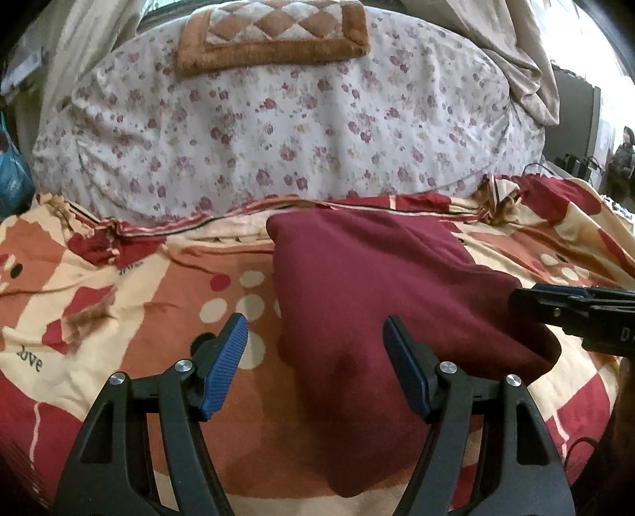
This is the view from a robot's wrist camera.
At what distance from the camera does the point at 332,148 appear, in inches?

16.0 inches

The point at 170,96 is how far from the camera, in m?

0.350 metres

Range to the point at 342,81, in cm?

38.2 centimetres

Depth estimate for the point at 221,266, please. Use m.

0.299 metres

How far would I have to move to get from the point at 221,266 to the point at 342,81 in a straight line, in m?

0.404 metres

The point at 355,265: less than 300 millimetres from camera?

yes

